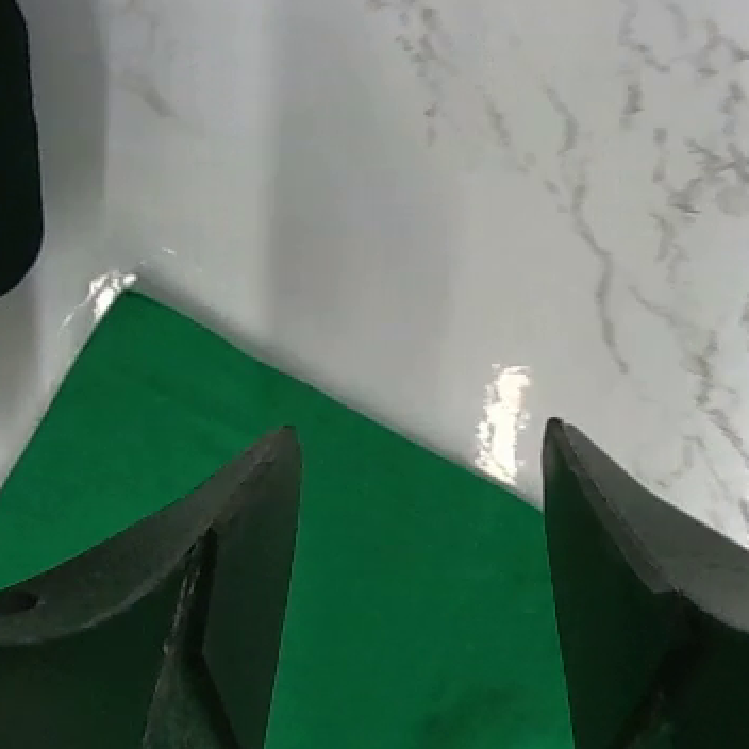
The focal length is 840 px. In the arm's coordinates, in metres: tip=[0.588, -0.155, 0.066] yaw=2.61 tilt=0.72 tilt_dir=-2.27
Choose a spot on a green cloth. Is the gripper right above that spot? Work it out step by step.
Green cloth: pixel (418, 733)
Going straight down, the gripper lands at: (390, 389)
Offset right in the picture: about 0.005 m
Offset up in the picture: about -0.092 m
Picture right, in the arm's axes = (cos(yaw), sin(yaw)) = (cos(2.61), sin(2.61)) = (-0.862, 0.507)
Picture up, in the arm's axes = (-sin(yaw), cos(yaw)) = (-0.507, -0.862)
Move = offset right * picture right + offset up * picture up = 0.005 * (-0.862, 0.507) + (-0.092) * (-0.507, -0.862) = (0.042, 0.082) m
Goal = tip + move = (0.588, -0.155) + (0.042, 0.082) = (0.630, -0.073) m
Distance to move = sqrt(0.042^2 + 0.082^2) = 0.092 m
Lined up (within 0.02 m)? 0.092 >= 0.02, so no
